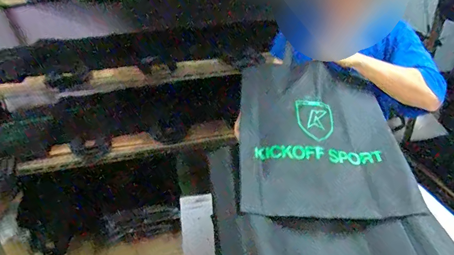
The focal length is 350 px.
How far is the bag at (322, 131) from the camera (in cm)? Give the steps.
Endpoints: (240, 210), (427, 210)
Physical size ~ 41.7 cm
Apparent size = 427 - 240 = 187 px
Depth = focal length * physical size / apparent size = 350 * 41.7 / 187 = 78.0 cm
